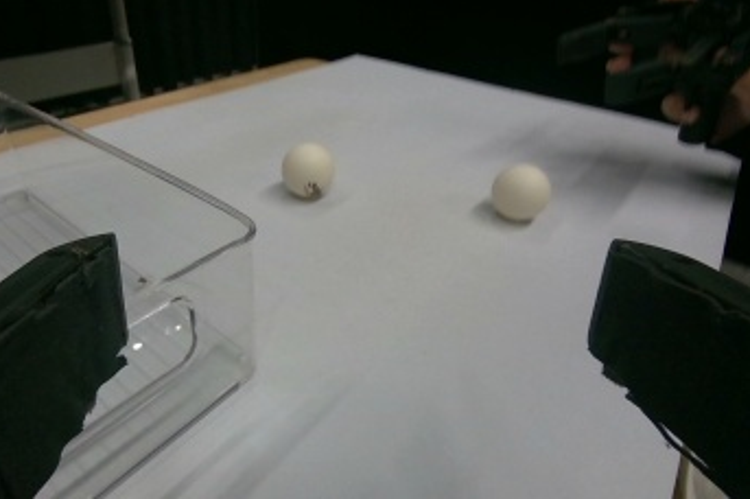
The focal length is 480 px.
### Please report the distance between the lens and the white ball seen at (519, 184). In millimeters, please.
Somewhere near 329 millimeters.

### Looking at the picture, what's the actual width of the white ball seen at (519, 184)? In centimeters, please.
I'd say 3.7 centimeters.

